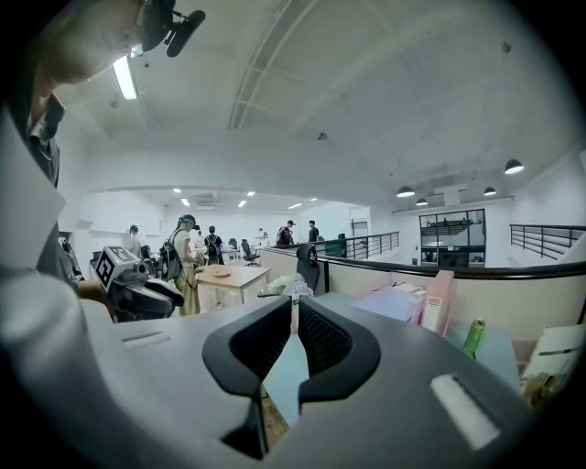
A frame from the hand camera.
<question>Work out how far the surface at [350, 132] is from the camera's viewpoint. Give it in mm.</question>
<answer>About 2624mm.</answer>
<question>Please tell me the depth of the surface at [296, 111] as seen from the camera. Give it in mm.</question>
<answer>About 2153mm.</answer>
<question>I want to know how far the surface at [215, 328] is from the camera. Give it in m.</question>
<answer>About 0.055m.</answer>
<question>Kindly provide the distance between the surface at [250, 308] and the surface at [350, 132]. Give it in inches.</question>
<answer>About 142.8in.</answer>
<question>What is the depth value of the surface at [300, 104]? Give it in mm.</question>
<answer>About 2019mm.</answer>
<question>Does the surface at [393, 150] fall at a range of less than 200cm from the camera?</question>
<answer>No.</answer>
